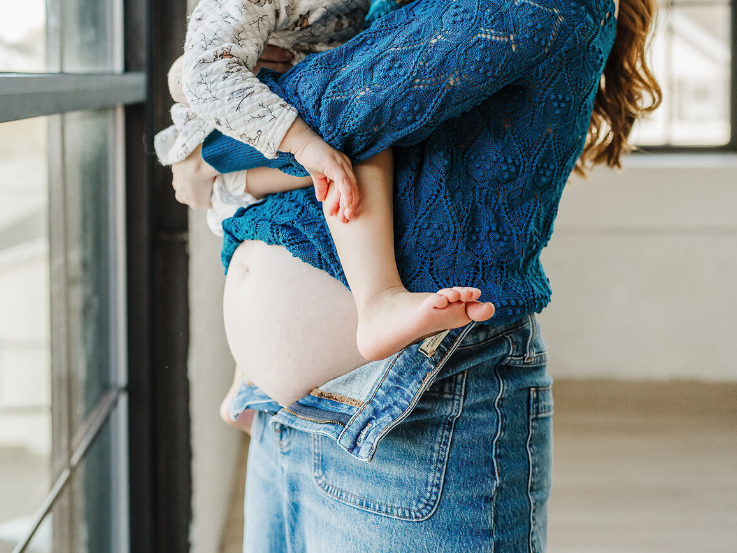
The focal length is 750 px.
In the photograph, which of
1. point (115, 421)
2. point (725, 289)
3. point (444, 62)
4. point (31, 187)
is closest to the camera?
point (444, 62)

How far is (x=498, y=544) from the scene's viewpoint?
2.49 feet

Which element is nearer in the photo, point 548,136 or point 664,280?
point 548,136

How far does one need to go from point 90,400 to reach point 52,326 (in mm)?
216

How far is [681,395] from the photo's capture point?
3.36m

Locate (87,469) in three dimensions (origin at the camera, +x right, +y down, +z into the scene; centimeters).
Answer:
(-50, 34, 132)

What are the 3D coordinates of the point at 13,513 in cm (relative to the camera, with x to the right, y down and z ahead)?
(-48, 32, 100)

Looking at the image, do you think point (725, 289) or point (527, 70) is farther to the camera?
point (725, 289)

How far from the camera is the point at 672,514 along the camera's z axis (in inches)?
96.5

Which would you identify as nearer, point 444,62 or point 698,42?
point 444,62

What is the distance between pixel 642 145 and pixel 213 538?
8.97 feet

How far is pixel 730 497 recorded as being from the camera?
2542mm

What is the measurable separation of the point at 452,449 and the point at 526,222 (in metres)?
0.23

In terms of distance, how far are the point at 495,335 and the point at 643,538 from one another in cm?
186

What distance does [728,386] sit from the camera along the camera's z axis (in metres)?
3.38

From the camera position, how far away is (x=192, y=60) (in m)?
0.74

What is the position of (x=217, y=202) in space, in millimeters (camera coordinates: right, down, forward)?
(-180, -88, 896)

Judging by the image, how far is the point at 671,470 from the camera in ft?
8.98

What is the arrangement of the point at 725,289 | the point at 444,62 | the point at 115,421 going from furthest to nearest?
the point at 725,289, the point at 115,421, the point at 444,62

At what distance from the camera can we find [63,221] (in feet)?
3.93

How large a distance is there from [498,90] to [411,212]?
0.45 feet

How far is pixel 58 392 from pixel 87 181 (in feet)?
1.21

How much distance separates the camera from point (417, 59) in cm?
65
